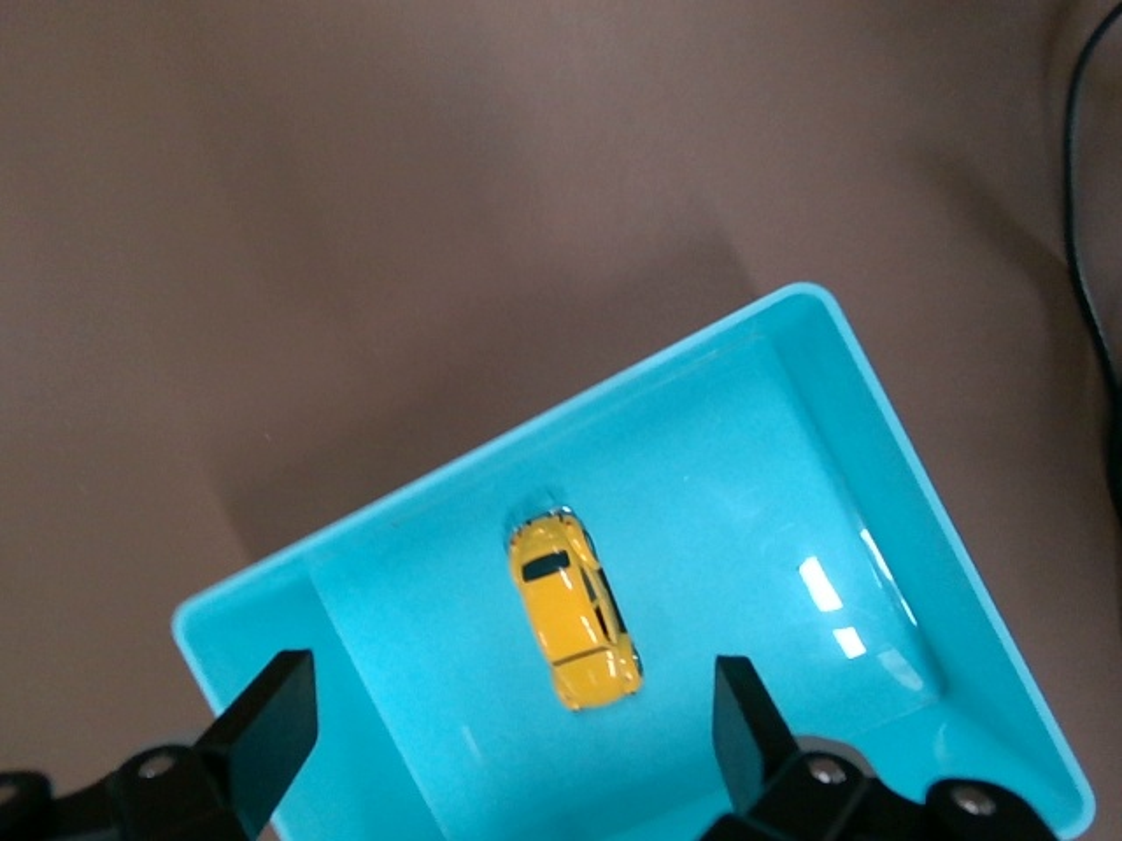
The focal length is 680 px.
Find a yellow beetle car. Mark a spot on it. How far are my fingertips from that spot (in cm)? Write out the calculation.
Where the fingertips would meet: pixel (520, 670), depth ≈ 16.4 cm
Yellow beetle car: pixel (570, 608), depth ≈ 34.8 cm
Forward = object depth − fingertip depth = 34.8 − 16.4 = 18.4 cm
Right of the fingertips ≈ 1.4 cm
Down from the fingertips ≈ 3.5 cm
Total distance = √(forward² + right² + down²) = √(18.4² + 1.4² + 3.5²) = 18.8 cm
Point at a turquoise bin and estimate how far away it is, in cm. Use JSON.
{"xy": [912, 508], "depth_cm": 27.7}
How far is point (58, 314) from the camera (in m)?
0.411
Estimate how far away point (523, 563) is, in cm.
35.7
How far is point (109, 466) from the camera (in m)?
0.414
